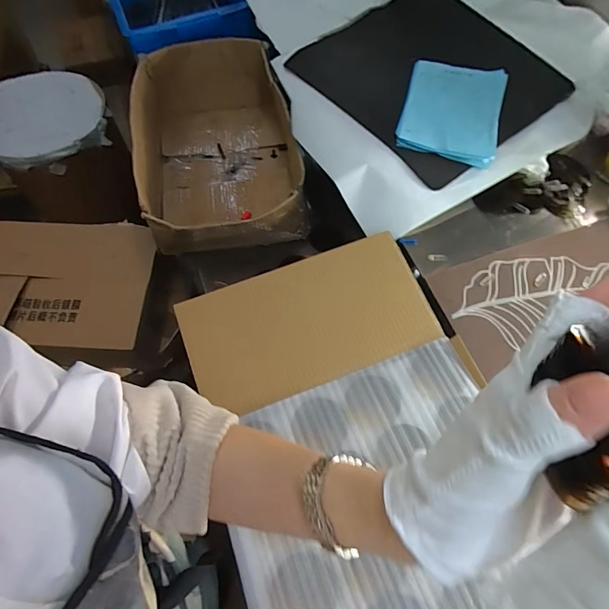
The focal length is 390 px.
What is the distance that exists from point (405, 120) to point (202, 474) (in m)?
0.569

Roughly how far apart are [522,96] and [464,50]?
142mm

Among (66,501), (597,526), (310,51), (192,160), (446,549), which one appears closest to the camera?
(597,526)

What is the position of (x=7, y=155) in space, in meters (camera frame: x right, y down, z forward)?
(-0.825, -0.414, 1.077)

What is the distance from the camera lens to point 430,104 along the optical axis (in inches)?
24.82

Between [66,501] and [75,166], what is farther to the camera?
[75,166]

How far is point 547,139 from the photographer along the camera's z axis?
1.984 ft

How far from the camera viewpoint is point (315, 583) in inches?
15.08

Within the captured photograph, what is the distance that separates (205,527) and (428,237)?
1.510 ft

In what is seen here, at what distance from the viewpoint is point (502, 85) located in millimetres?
634

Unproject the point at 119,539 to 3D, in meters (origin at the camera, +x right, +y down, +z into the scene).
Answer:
(-0.109, 0.139, 0.229)

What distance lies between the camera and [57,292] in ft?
2.673

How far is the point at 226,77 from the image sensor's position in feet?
2.725

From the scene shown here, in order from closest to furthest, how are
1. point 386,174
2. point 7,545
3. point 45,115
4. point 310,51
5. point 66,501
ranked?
point 7,545, point 66,501, point 386,174, point 310,51, point 45,115

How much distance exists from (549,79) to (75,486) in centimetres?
88.9

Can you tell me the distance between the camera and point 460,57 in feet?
2.192

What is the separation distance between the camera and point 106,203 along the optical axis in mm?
1221

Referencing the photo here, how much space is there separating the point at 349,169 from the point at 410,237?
5.37 inches

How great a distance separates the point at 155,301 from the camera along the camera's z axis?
921 millimetres

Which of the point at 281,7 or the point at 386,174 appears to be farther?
the point at 281,7

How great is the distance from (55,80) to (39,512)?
4.764 ft

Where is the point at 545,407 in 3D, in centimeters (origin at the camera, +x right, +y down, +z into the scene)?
(8.2, 3.5, 13.2)

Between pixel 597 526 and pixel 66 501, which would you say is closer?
pixel 597 526
